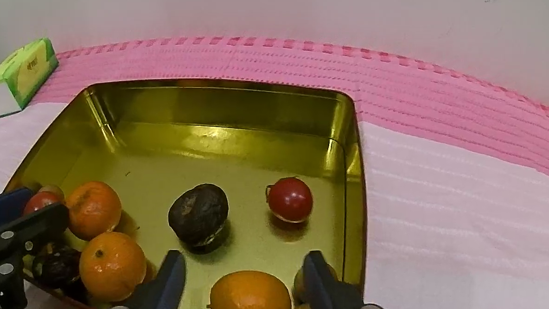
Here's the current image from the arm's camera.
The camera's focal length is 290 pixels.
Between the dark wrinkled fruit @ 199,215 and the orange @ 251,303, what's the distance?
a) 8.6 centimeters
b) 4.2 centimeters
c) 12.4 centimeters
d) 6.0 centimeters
d
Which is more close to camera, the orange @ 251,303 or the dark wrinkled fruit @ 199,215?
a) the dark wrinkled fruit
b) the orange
b
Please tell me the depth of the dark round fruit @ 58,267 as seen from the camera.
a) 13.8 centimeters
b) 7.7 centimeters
a
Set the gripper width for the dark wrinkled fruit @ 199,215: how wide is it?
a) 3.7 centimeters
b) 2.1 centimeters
a
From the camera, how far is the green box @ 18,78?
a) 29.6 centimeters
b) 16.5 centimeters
a
